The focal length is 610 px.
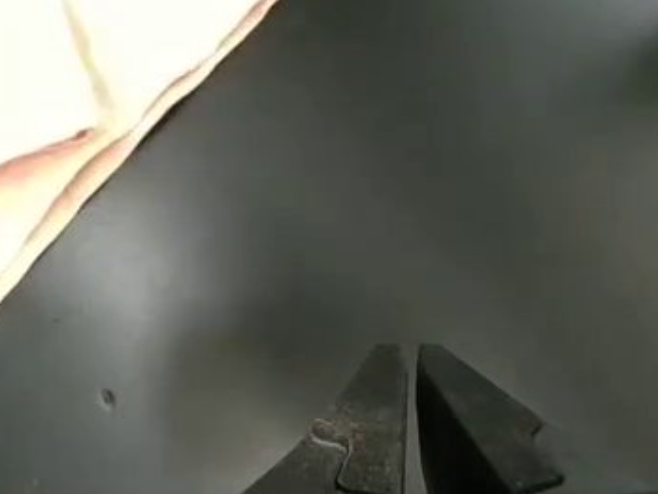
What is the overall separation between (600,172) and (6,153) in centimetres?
21.0

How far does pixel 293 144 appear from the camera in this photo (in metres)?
0.23

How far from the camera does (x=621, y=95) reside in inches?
9.25

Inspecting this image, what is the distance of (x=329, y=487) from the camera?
60 millimetres

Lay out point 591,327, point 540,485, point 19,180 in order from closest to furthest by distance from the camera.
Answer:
point 540,485 → point 19,180 → point 591,327

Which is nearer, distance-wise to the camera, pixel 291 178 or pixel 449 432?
pixel 449 432

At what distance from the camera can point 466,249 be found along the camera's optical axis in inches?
8.92

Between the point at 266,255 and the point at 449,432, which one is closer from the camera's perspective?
the point at 449,432

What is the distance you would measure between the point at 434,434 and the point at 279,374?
13.7 centimetres

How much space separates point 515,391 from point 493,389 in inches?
5.98

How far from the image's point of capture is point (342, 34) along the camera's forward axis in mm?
229

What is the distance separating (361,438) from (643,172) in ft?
0.69

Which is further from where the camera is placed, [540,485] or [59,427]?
[59,427]

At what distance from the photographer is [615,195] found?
0.761ft

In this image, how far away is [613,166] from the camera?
23.3 centimetres

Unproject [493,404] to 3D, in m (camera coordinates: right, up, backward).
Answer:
(0.022, -0.021, -0.079)

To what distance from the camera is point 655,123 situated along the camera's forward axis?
0.771 ft

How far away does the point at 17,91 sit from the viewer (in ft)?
0.67

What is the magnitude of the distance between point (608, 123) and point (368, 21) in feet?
0.33

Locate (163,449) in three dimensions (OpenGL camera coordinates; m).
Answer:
(-0.058, -0.071, -0.215)

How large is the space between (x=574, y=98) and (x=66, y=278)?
19.8 centimetres

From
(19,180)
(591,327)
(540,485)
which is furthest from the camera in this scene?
(591,327)

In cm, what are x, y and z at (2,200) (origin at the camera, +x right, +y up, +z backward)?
(-10.6, 1.5, -20.6)
